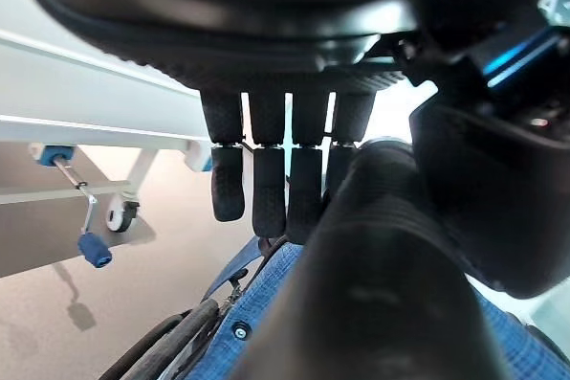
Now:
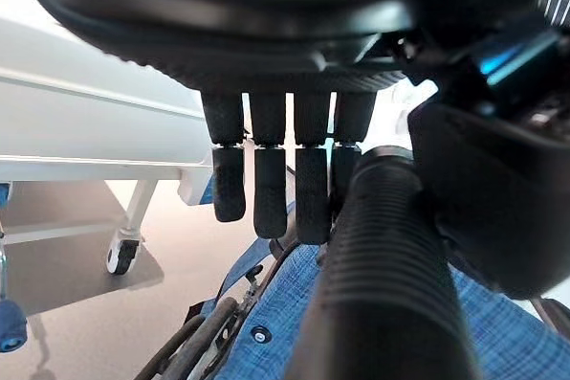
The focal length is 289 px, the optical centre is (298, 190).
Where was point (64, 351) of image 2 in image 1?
[90, 290]
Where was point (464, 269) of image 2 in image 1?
on the gripper
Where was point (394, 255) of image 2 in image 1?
on the gripper
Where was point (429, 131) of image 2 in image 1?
on the gripper
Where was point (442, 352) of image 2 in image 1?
on the gripper
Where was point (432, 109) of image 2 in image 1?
on the gripper
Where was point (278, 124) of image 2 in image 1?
on the gripper
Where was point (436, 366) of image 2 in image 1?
on the gripper
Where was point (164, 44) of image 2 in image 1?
on the gripper
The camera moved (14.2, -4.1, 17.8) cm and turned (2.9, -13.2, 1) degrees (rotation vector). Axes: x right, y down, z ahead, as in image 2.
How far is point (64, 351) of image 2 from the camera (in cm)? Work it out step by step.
In image 1: (90, 290)
Lens distortion: small
Without the rotation = (90, 290) rotated by (-2.9, 13.2, -1) degrees = (177, 296)
Shift in x = 177 - 64 = 113 px
Pixels from centre = 177 - 298 = -121 px
Depth = (focal length * move right - pixels from centre * move ahead) / shift = (289 * 14.2 - (-121) * 17.8) / 113 = (4103.8 - (-2153.8)) / 113 = 6257.6 / 113 = 55.4 cm
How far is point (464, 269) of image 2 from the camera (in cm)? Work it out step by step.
In image 1: it moves with the camera, so can't triangulate
Depth by eye: about 7.6 cm
